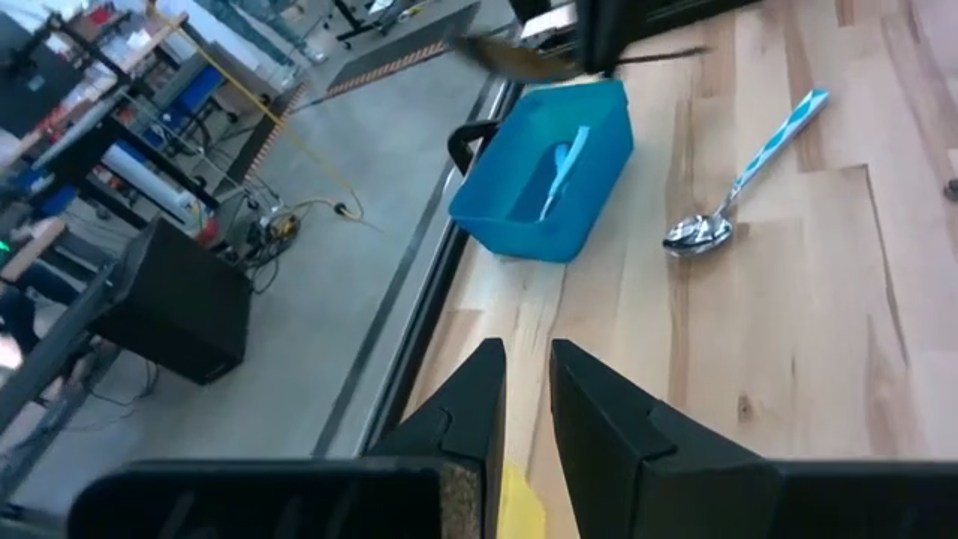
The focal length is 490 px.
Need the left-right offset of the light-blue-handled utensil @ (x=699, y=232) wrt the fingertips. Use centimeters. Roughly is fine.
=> 16 centimeters right
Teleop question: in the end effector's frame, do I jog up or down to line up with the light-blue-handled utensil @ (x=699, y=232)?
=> Down
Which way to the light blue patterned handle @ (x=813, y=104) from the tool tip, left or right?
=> Right
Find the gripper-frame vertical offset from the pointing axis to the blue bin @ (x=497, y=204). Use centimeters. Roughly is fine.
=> 5 centimeters down
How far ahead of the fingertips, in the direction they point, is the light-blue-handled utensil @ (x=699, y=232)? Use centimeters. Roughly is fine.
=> 27 centimeters
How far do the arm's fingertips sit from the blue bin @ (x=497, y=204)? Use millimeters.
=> 419 millimeters
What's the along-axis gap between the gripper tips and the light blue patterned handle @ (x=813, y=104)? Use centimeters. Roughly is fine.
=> 33 centimeters
